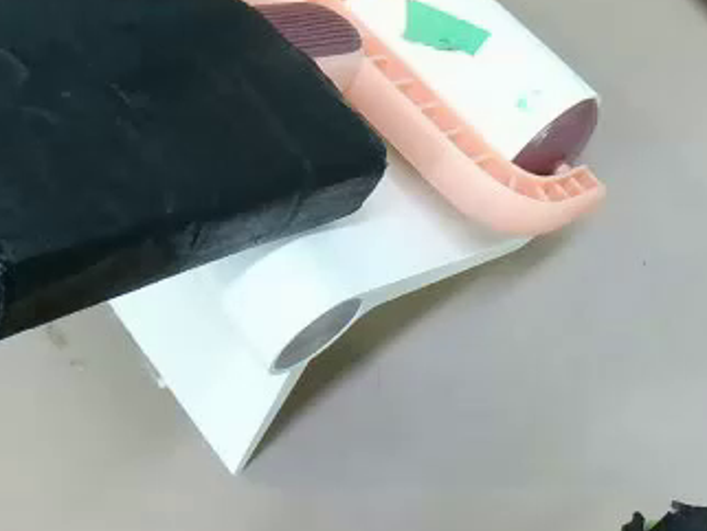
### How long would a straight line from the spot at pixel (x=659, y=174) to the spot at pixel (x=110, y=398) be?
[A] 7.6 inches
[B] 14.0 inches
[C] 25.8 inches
A

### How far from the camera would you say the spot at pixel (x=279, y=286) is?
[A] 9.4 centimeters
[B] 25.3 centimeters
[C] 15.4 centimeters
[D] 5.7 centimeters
C

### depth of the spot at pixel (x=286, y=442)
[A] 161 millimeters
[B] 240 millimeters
B

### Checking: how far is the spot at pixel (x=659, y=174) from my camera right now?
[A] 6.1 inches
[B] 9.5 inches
B

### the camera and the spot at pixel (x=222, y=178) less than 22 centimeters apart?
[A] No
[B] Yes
B

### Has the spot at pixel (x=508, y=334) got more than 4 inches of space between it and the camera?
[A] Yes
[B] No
A

